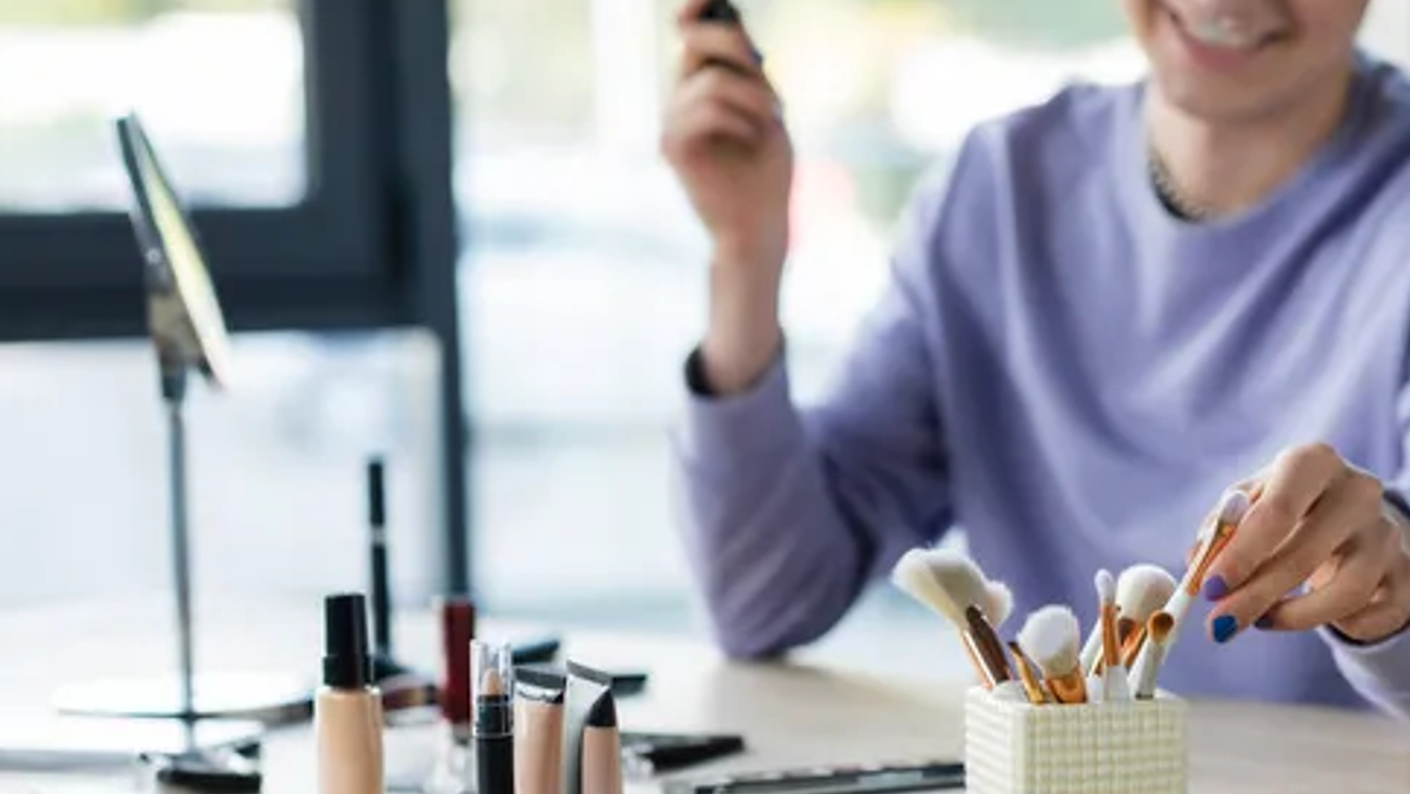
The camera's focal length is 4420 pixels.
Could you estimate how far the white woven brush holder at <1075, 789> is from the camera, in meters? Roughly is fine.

1.92 m.

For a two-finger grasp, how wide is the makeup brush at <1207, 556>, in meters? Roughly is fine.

0.01 m.

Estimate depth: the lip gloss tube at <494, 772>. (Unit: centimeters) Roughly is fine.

190 cm.

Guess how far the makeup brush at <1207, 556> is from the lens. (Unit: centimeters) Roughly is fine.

196 cm.

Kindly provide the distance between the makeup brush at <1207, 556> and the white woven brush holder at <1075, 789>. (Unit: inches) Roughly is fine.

5 in.

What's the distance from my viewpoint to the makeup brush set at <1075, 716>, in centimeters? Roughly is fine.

192 cm.

